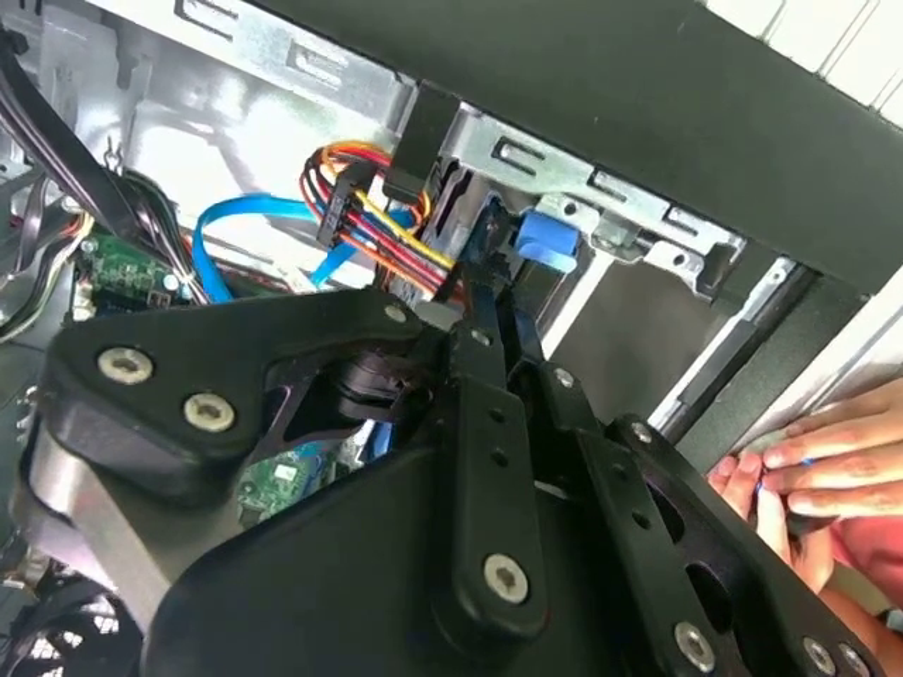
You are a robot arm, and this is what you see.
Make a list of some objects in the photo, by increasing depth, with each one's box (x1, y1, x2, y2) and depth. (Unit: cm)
- black cable bundle: [0, 24, 147, 248], 15.1 cm
- multicolored power cable: [299, 141, 454, 296], 15.8 cm
- black cable bundle: [120, 169, 209, 305], 22.4 cm
- green circuit board: [82, 234, 174, 307], 29.5 cm
- black cable bundle: [0, 237, 71, 343], 29.8 cm
- black computer fan: [0, 577, 141, 677], 34.3 cm
- green circuit board: [237, 451, 322, 527], 39.0 cm

